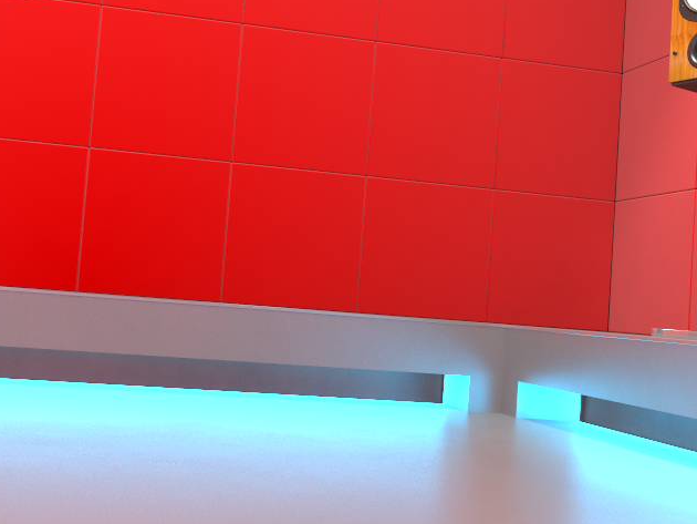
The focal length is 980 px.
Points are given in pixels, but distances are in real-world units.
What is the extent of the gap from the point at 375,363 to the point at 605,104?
1.70 metres

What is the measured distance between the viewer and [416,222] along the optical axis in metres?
3.64

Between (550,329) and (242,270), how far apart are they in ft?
4.10

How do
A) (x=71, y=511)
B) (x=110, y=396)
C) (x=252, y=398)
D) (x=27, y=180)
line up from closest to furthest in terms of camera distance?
(x=71, y=511) → (x=110, y=396) → (x=252, y=398) → (x=27, y=180)

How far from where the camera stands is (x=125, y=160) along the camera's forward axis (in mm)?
3357

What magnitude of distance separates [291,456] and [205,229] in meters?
1.82

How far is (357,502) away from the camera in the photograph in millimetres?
1361

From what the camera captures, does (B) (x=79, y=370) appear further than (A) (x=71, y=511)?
Yes

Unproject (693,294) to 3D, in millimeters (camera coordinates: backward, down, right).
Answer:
(-3356, 105, 1138)

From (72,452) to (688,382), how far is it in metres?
1.22

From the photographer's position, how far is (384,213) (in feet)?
11.8

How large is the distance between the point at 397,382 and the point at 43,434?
4.72ft

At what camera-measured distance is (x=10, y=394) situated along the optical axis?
7.47ft

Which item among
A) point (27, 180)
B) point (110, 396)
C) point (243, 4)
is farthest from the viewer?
point (243, 4)

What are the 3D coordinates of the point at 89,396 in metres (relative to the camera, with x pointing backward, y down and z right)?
(-2.40, 0.33, -0.64)

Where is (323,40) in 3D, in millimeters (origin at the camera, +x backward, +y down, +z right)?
(-3563, -806, -91)

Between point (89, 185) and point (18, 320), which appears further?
point (89, 185)

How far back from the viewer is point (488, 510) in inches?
54.7

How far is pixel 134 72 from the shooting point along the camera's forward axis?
337 centimetres

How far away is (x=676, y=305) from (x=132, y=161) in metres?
1.93

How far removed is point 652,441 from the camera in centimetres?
245

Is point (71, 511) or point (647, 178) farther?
point (647, 178)

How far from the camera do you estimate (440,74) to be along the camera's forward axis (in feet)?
12.1
